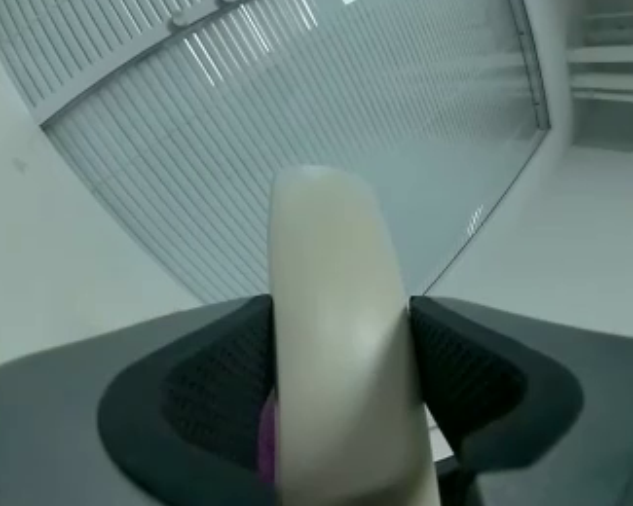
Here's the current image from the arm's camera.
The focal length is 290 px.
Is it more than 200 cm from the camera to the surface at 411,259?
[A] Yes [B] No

B

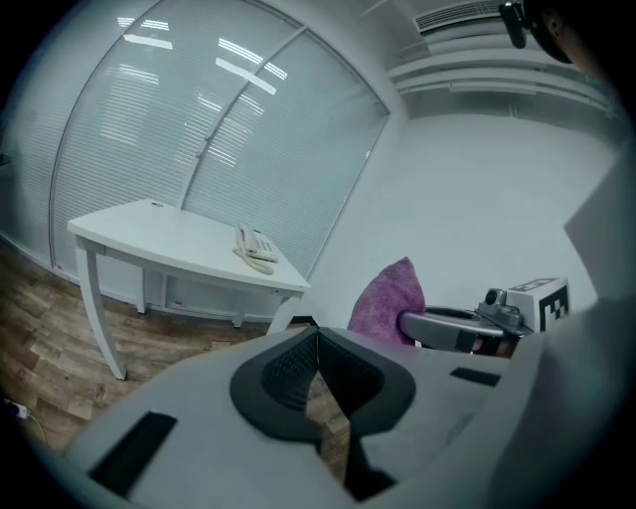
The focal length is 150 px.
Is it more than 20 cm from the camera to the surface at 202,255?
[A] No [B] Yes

B

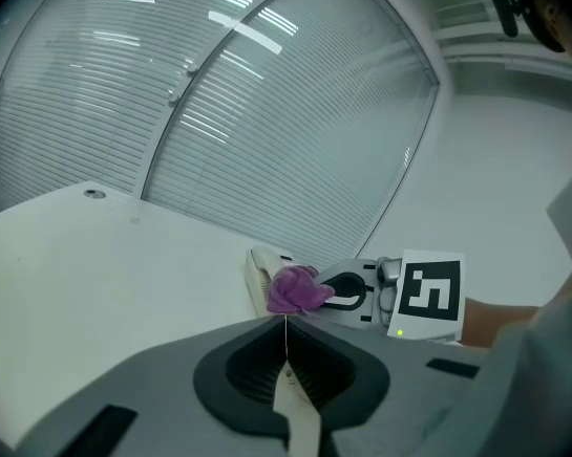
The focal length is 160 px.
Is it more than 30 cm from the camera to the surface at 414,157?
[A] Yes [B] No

A

